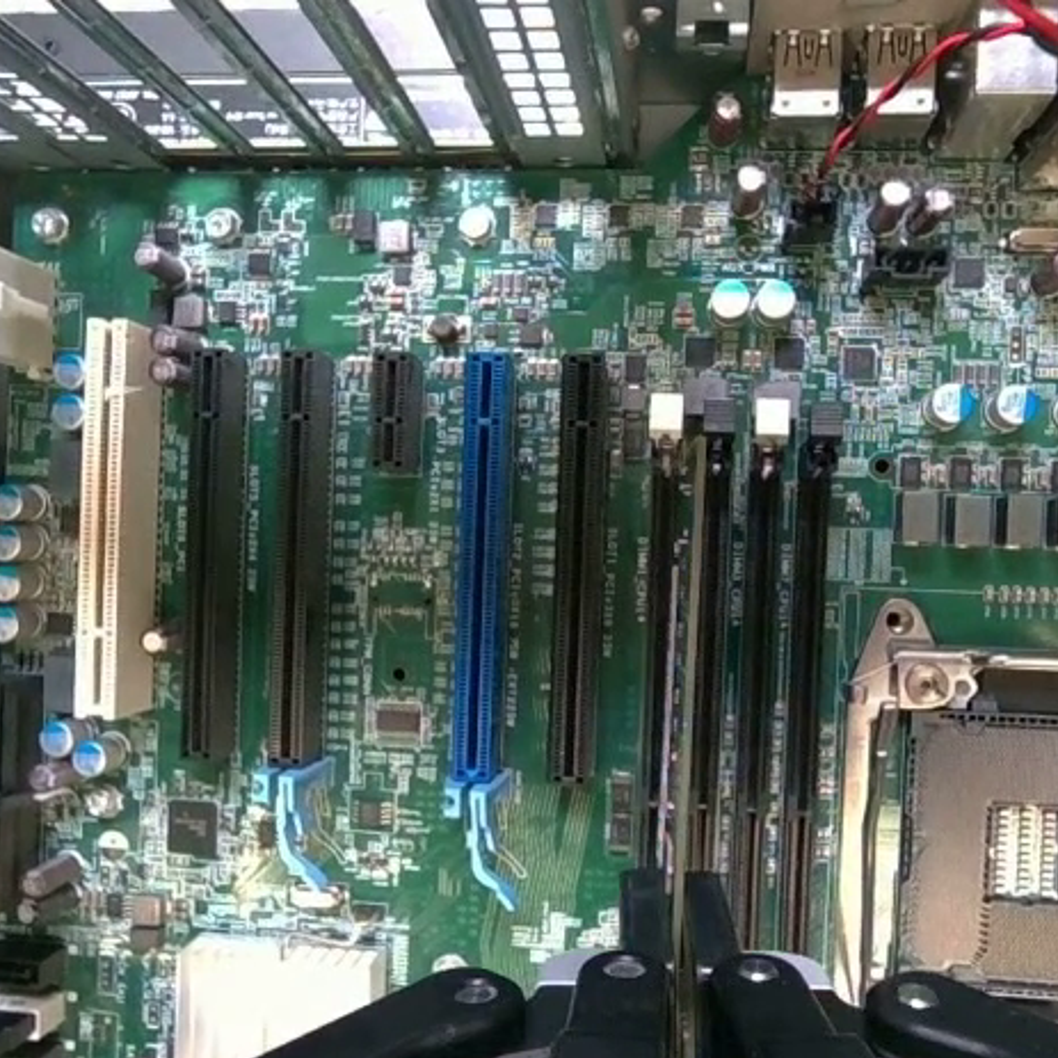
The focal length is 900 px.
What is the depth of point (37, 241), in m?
0.206
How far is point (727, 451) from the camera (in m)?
0.183
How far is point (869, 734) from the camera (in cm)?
18.9
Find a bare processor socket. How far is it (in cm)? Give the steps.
Location: (1036, 846)
Edges: (1025, 996), (1041, 651)
Span in pixels = √((1041 - 1025)² + (996 - 651)²) = 345 px
True span ≈ 7.2 cm
Distance from the camera = focal length × true span / span in pixels = 900 × 7.2 / 345 = 18.8 cm
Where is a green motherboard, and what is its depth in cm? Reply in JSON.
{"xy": [396, 618], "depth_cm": 20.0}
